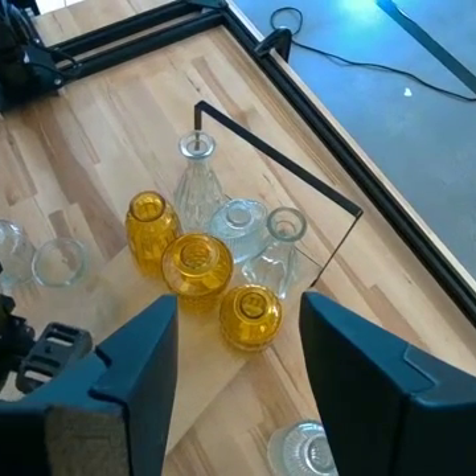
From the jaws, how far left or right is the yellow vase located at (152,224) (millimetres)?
I'd say 58 millimetres to the left.
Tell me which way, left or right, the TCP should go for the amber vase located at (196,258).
From what I can see, left.
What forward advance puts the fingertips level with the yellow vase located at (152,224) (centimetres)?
Around 30.9 centimetres forward.
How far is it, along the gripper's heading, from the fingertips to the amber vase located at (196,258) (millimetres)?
289 millimetres more.
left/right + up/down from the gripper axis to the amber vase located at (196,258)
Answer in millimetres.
Move 15 millimetres to the left and 110 millimetres down.
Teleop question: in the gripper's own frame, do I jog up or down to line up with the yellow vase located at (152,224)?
Shift down.
